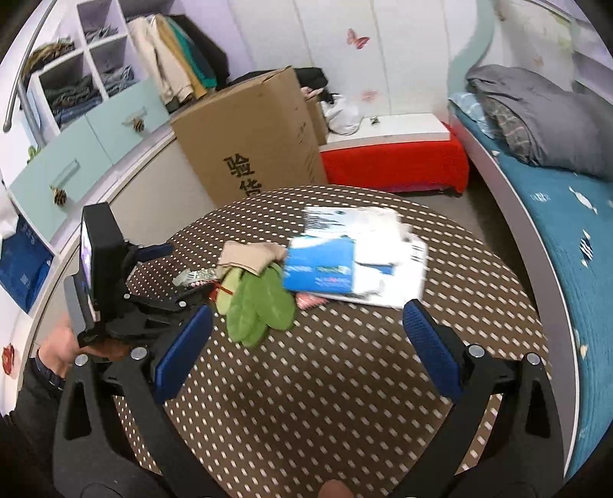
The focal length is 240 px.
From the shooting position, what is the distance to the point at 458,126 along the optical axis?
1.03 m

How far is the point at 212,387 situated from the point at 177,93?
3.549 ft

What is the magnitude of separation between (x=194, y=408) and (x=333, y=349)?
0.14 m

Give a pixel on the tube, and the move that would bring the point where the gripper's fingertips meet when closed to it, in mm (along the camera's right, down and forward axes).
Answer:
[195,276], offset (-141, 13, 140)

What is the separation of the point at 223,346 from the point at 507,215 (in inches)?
37.95

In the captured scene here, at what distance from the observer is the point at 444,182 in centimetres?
110.4

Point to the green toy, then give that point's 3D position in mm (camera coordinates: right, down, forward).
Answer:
[260,302], at (-42, 59, 201)

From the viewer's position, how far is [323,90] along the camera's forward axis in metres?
1.07

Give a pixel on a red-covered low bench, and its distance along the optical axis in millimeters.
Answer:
(394,161), 1083 millimeters

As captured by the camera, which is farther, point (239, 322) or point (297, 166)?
point (297, 166)

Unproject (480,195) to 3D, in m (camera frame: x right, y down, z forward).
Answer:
(1.019, -0.239, 1.108)

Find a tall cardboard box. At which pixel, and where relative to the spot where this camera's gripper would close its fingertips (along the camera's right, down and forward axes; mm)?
(252, 134), offset (-186, -381, 600)

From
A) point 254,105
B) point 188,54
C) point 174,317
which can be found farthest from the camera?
point 188,54

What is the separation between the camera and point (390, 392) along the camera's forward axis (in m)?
0.14

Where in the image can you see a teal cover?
[555, 238]

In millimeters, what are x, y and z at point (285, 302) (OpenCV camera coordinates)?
(-20, 58, 201)

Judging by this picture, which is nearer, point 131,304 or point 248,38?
point 131,304

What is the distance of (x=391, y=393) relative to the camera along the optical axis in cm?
13.5

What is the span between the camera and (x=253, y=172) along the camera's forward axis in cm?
85.5

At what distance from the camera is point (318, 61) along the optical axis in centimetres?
105.4

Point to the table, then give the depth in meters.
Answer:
[345,383], 0.152 meters

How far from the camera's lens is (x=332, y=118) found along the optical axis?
1.10 metres

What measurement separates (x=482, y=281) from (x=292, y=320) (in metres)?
0.18
